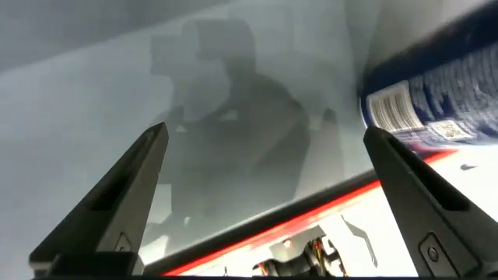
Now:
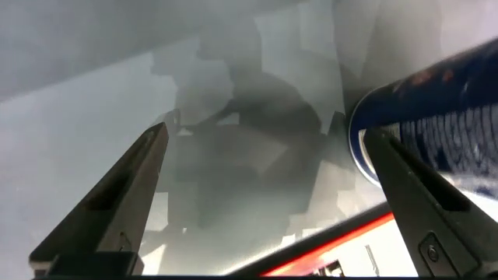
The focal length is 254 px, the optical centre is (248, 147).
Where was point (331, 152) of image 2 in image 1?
[340, 118]
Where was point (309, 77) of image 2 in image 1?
[321, 50]
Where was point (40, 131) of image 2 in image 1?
[72, 92]
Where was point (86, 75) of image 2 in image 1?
[116, 42]
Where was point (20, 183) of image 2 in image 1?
[54, 140]
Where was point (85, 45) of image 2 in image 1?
[115, 14]
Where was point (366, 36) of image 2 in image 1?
[373, 14]
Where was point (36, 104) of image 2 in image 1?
[69, 67]
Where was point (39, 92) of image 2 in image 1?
[72, 56]
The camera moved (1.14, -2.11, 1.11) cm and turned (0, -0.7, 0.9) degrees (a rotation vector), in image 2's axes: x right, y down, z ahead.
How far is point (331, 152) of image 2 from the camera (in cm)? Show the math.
Same point in image 1: (340, 118)
Lens distortion: small
Corrected for the turn = (340, 118) rotated by (0, 0.7, -0.9) degrees = (343, 116)
Parallax in y = 116 − 152 = -36 px
Pixels from centre = 116 − 147 = -31 px
Depth = (focal length × move down − pixels from centre × move ahead) ÷ parallax = (254 × (-2.11) − (-31) × 1.11) ÷ (-36) = (-535.94 − (-34.41)) ÷ (-36) = -501.53 ÷ (-36) = 13.9 cm
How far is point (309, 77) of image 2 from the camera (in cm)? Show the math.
Same point in image 1: (321, 50)
Lens distortion: small
Corrected for the turn = (321, 50) rotated by (0, 0.7, -0.9) degrees = (323, 48)
Parallax in y = 48 − 77 = -29 px
Pixels from centre = 48 − 147 = -99 px
Depth = (focal length × move down − pixels from centre × move ahead) ÷ parallax = (254 × (-2.11) − (-99) × 1.11) ÷ (-29) = (-535.94 − (-109.89)) ÷ (-29) = -426.05 ÷ (-29) = 14.7 cm
